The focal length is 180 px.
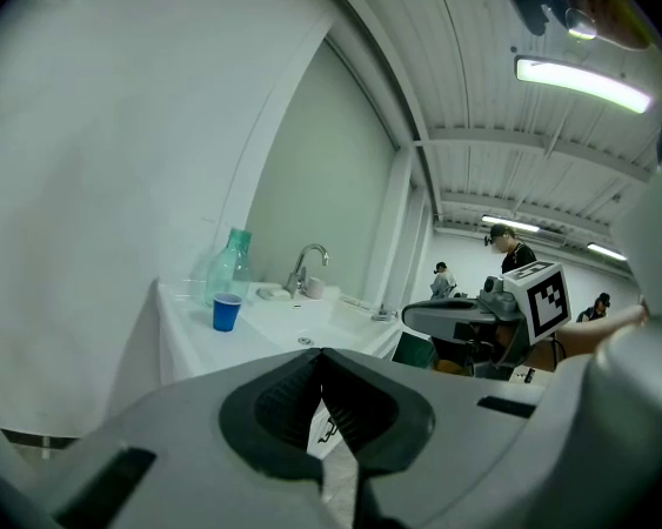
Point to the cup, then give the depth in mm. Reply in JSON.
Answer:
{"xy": [226, 312], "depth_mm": 352}

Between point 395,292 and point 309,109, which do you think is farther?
point 395,292

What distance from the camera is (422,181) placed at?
281.0 cm

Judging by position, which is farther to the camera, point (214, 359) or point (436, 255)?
point (436, 255)

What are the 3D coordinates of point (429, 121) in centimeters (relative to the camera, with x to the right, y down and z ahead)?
(130.3, -182.6, 176.2)

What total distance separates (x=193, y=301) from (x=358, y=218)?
4.685 feet

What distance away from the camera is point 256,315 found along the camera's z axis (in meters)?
0.57

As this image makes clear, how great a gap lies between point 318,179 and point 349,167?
41.6 centimetres

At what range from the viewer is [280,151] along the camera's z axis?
78.6 cm

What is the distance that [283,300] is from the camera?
692 mm

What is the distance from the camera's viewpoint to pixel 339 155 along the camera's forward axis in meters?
1.18

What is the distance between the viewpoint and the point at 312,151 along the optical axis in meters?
0.96

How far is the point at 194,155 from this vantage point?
392 millimetres

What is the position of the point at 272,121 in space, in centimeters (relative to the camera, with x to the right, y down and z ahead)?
(-22.2, -56.1, 55.6)

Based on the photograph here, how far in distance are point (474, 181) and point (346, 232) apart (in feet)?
10.15

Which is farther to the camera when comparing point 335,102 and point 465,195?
point 465,195

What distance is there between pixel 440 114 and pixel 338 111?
1554 millimetres

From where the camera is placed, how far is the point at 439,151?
7.432 feet
